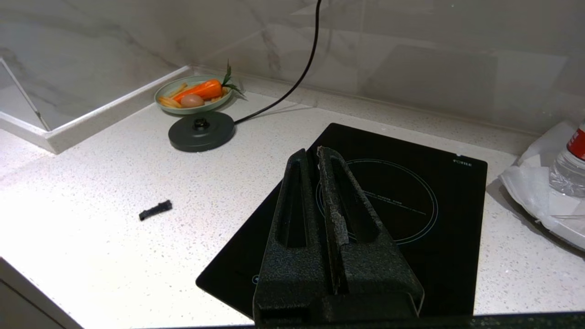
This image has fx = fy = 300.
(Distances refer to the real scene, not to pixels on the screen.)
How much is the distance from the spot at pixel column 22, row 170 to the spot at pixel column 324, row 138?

I'd say 59.5 centimeters.

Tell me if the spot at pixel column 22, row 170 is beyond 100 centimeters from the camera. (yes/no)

No.

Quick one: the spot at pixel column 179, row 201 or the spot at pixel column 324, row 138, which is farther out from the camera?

The more distant is the spot at pixel column 324, row 138.

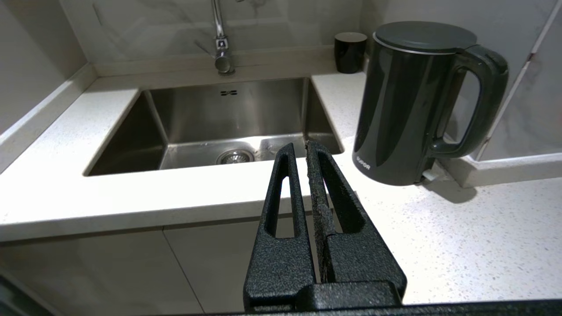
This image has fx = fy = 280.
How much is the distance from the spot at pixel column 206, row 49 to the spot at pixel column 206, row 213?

I'd say 60.2 centimeters.

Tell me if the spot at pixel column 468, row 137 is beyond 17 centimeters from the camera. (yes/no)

Yes.

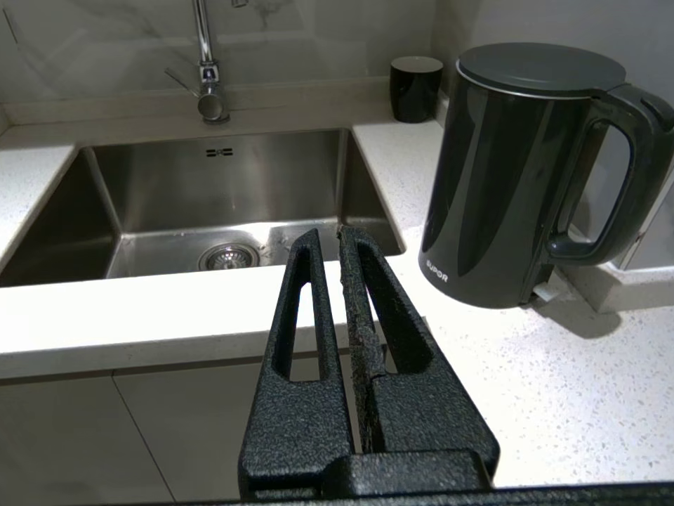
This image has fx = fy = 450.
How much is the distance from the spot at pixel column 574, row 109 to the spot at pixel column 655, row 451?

I'd say 27.3 centimeters.

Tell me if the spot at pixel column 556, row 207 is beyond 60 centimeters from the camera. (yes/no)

No.

